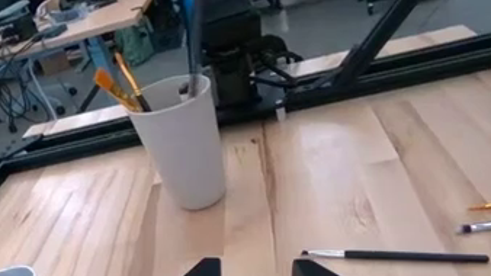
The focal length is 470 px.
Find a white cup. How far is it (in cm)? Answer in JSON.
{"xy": [177, 130], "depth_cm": 43.2}
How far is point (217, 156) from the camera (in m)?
0.47
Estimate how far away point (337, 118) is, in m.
0.58
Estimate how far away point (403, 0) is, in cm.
55.1
